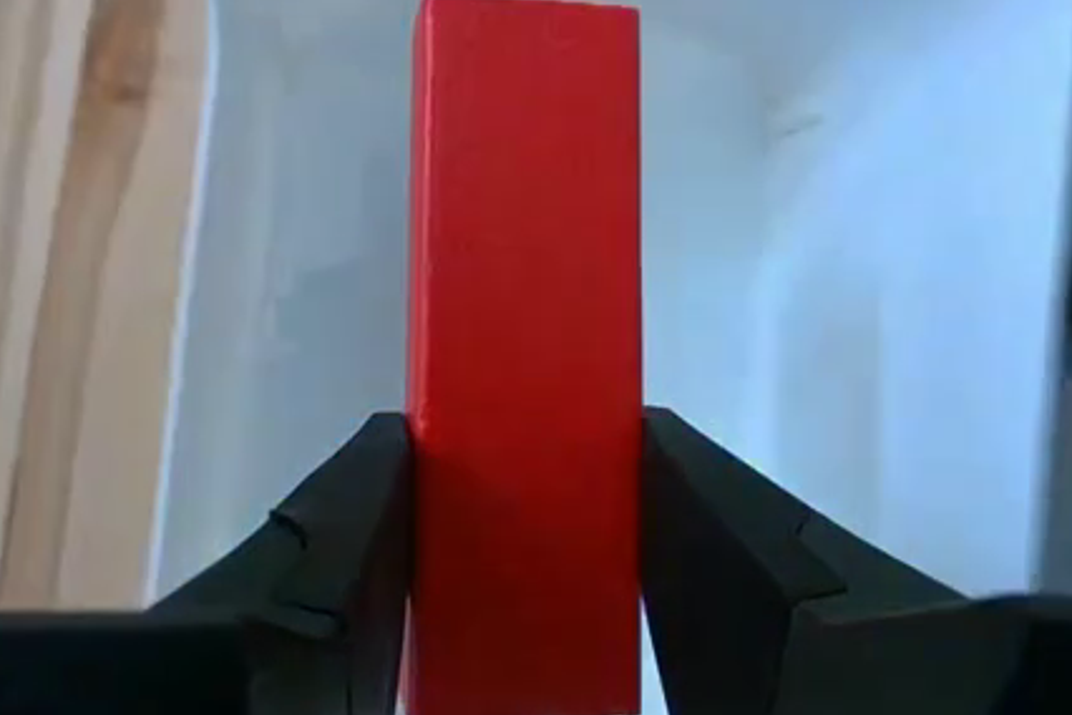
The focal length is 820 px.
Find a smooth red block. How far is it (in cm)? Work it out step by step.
Location: (527, 122)
Edge pixels: (408, 358), (640, 360)
Size in pixels = √((640 - 408)² + (360 - 358)²) = 232 px
Physical size ≈ 2.8 cm
Depth = focal length · physical size / size in pixels = 820 · 2.8 / 232 = 9.9 cm
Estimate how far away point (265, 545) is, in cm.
6.9
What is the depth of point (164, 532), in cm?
18.3
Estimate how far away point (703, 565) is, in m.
0.077
